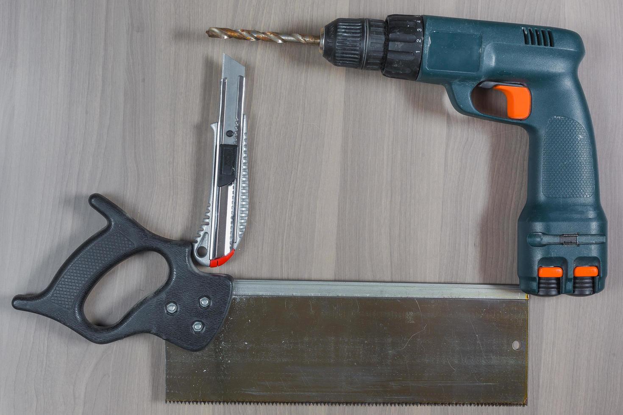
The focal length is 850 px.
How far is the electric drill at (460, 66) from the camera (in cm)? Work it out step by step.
Edge pixels: (254, 30), (584, 294)
Real span: about 32.7 cm
Apparent span = sqrt((584 - 254)^2 + (294 - 30)^2) = 423 px
Depth = focal length * real span / apparent span = 850 * 32.7 / 423 = 65.7 cm
